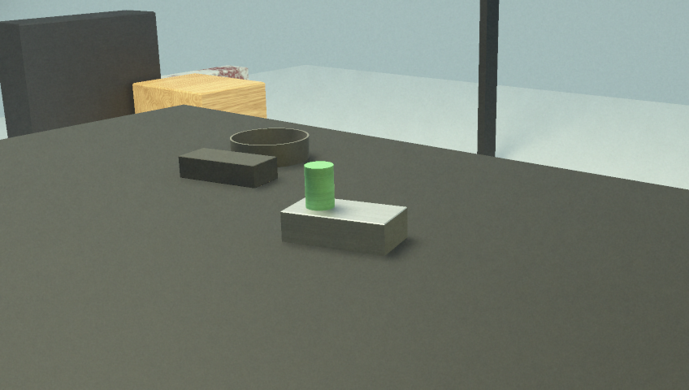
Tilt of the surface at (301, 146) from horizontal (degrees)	89
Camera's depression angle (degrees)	16
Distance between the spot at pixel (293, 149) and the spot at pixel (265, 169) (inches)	2.2
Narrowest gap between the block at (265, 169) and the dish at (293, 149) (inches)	0.7
